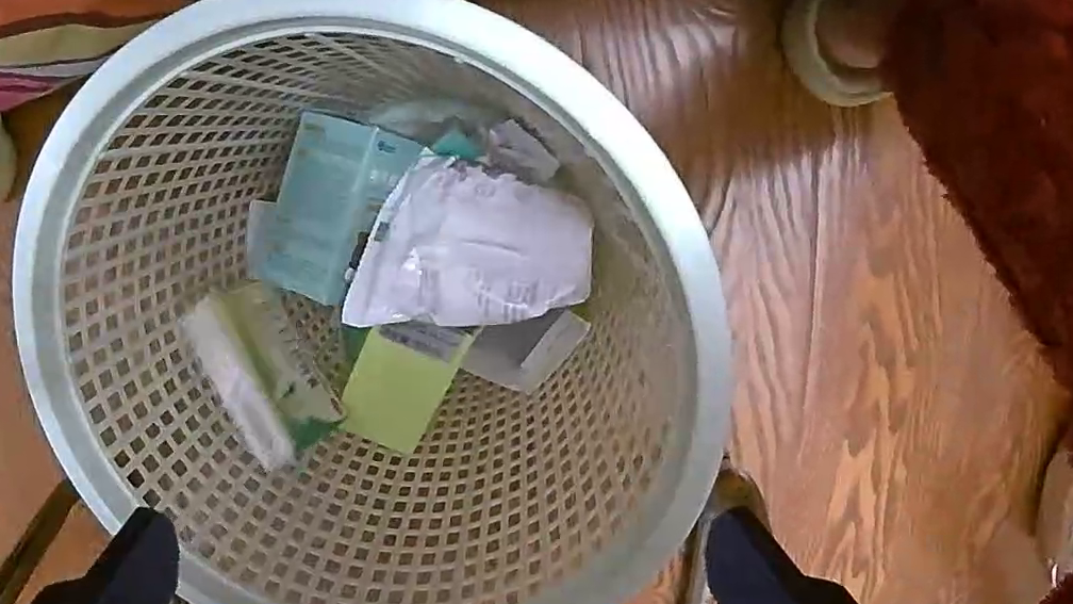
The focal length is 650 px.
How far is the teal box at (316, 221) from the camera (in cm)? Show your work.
Real span ≈ 8.5 cm
Opposite edges: (282, 289), (367, 123)
Span in pixels = sqrt((367 - 282)^2 + (289 - 123)^2) = 186 px
Distance from the camera = focal length * real span / span in pixels = 650 * 8.5 / 186 = 29.7 cm
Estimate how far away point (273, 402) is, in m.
0.297
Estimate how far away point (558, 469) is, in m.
0.282
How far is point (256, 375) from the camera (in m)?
0.296
